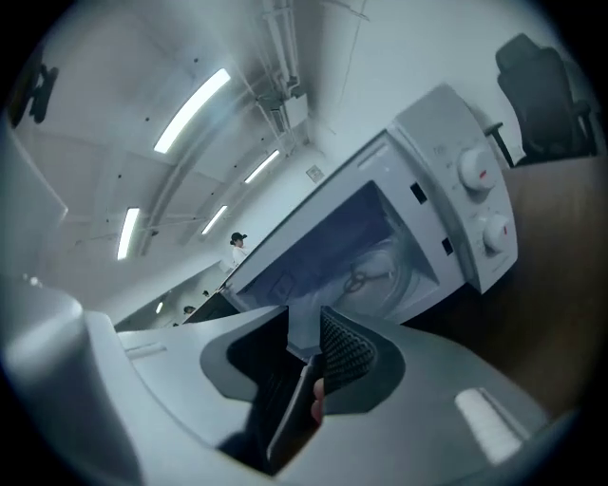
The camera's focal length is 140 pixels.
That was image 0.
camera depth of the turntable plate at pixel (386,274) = 27 centimeters
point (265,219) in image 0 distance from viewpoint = 509 centimeters
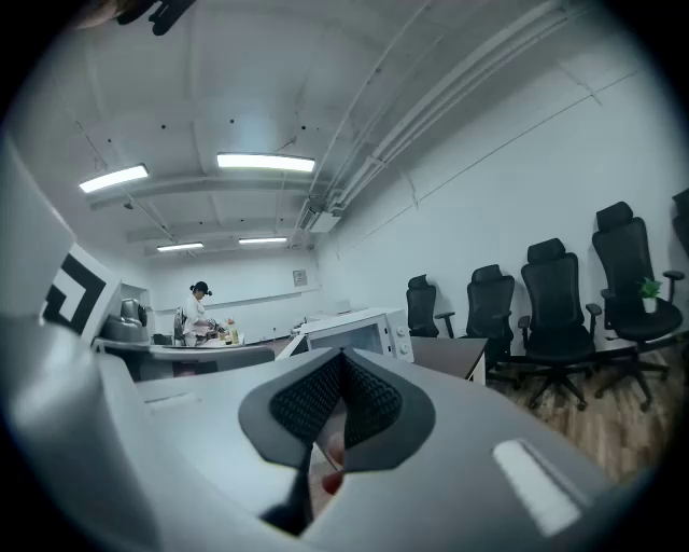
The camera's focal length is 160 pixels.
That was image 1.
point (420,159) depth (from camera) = 196 centimeters
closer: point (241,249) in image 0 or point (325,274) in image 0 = point (325,274) in image 0
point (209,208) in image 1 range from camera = 299 centimeters
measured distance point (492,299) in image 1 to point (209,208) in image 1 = 518 centimeters
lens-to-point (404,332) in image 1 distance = 64 centimeters
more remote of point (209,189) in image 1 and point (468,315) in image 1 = point (209,189) in image 1
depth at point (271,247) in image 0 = 18 centimeters
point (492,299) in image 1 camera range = 126 centimeters
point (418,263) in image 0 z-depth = 19 centimeters
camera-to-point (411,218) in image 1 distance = 227 centimeters
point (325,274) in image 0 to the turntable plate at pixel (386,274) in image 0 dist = 22 centimeters
